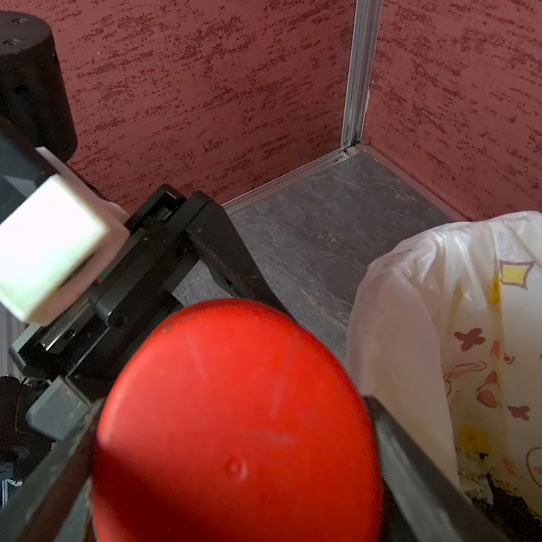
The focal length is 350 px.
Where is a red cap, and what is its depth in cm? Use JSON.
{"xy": [239, 431], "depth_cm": 7.4}
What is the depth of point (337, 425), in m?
0.075
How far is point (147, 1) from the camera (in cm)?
48.8
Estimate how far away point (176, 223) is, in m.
0.182
